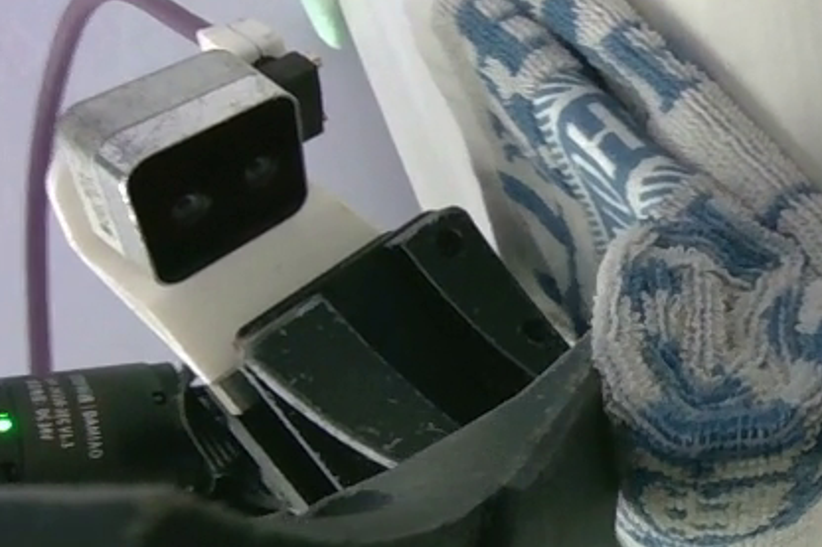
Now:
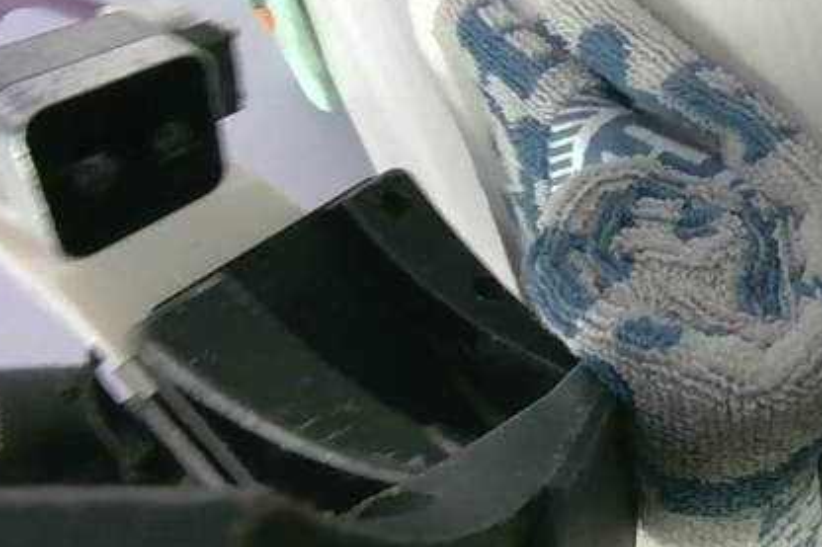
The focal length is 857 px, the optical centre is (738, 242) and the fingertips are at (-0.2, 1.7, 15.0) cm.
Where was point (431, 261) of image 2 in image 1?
[483, 304]
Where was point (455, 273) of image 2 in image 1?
[506, 316]
